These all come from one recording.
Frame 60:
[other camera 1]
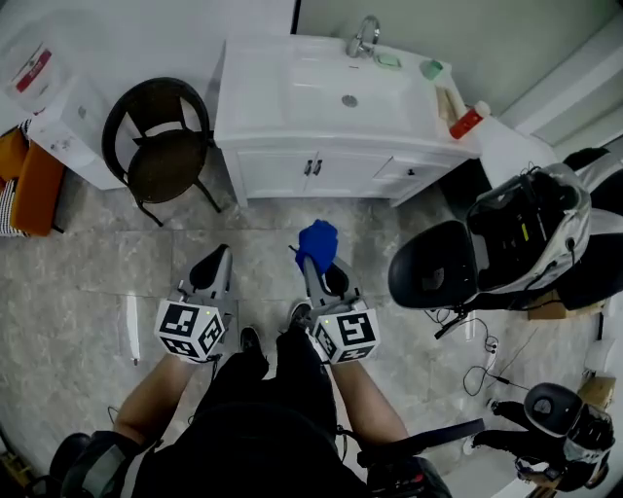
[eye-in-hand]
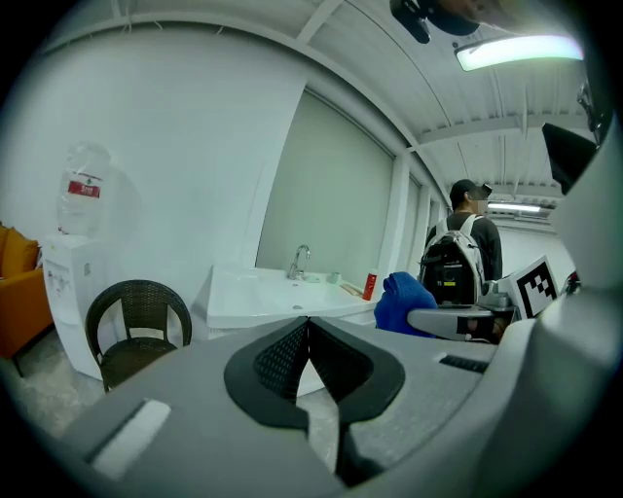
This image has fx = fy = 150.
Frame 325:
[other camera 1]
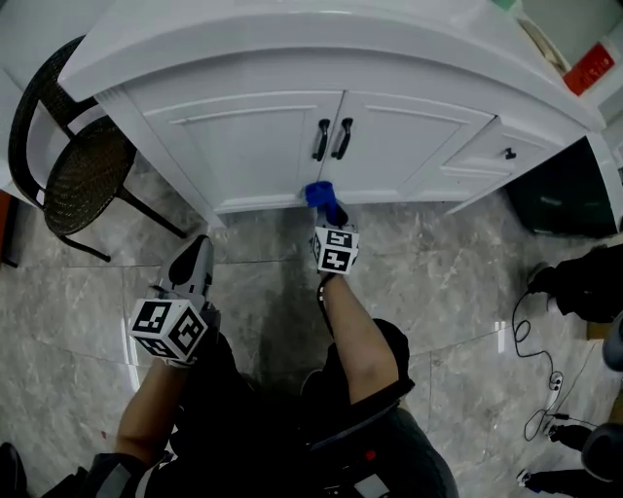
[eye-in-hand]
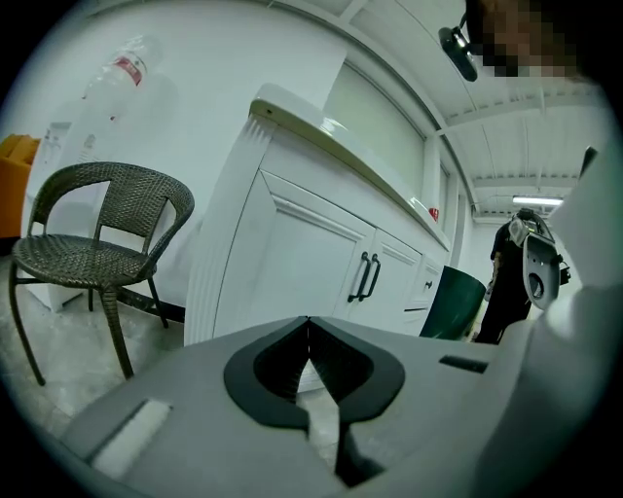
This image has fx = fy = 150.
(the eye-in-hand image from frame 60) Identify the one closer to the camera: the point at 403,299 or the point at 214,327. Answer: The point at 403,299.
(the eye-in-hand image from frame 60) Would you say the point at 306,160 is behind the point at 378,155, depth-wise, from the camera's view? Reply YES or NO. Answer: NO.
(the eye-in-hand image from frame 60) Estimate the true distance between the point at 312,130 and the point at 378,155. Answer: Approx. 1.029 m.
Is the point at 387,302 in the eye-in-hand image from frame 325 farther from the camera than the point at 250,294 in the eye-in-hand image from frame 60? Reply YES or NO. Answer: NO.
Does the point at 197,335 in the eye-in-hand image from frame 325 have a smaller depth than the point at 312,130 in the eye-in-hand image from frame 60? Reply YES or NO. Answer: YES.
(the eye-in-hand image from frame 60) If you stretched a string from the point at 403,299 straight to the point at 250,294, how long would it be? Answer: Approx. 0.588 m.
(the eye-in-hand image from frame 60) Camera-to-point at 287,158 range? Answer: Approx. 1.107 m.
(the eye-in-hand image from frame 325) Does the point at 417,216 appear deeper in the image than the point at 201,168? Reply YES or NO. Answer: NO.
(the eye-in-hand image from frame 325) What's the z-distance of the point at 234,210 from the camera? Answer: Approx. 0.204 m.
